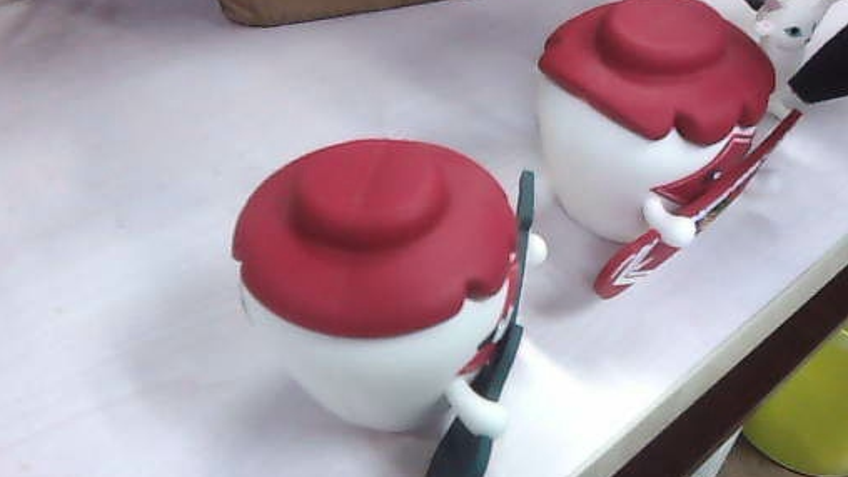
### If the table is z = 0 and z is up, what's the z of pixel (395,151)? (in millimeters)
72

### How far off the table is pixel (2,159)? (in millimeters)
0

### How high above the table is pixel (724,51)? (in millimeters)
69

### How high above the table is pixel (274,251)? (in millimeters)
66

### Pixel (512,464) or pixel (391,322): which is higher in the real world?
pixel (391,322)

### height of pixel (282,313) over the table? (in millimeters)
59

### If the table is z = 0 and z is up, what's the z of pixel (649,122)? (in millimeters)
61

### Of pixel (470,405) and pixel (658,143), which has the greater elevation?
pixel (658,143)

